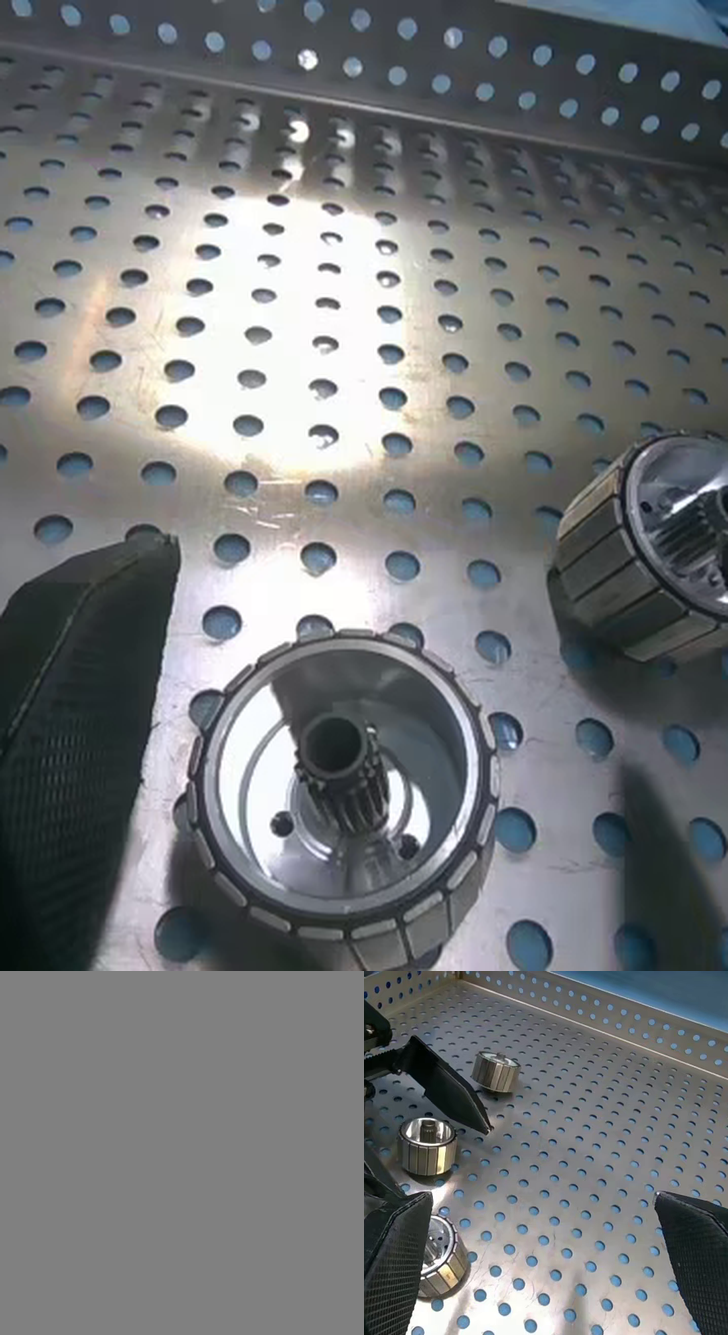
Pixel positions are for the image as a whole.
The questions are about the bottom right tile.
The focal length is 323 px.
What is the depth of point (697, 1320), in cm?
7.9
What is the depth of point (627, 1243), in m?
0.198
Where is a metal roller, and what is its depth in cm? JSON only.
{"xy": [427, 1144], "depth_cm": 19.0}
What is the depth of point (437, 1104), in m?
0.211
